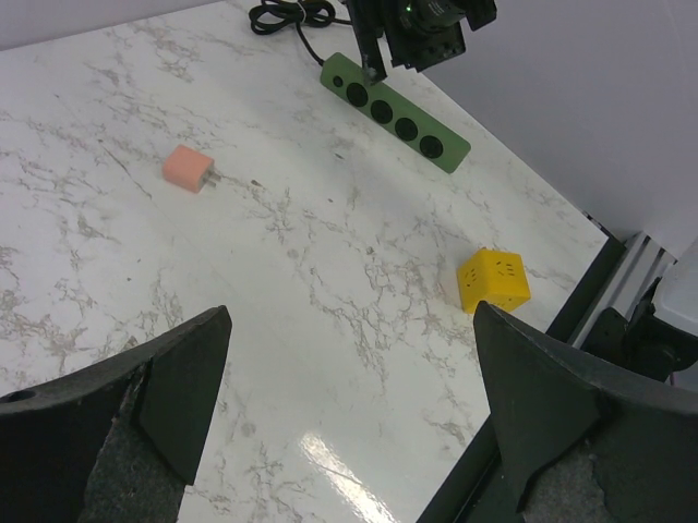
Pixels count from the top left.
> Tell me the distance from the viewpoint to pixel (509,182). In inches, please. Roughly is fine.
It's about 27in away.
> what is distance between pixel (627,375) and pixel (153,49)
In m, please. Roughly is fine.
About 0.68m apart.
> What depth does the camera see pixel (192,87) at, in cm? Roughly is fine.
Approximately 57cm.
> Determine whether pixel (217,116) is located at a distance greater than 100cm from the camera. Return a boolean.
false
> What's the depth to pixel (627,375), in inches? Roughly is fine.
3in.
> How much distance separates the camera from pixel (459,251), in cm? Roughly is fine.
57cm, roughly.
